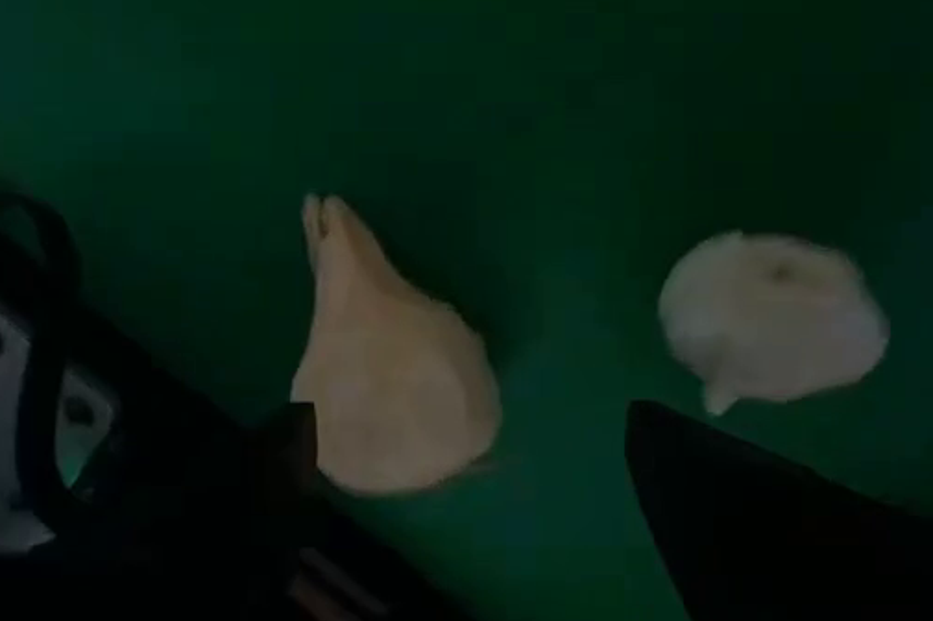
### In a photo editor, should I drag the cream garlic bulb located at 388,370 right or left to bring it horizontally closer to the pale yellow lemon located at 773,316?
Right.

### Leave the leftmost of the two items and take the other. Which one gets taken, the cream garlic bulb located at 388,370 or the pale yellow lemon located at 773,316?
The pale yellow lemon.

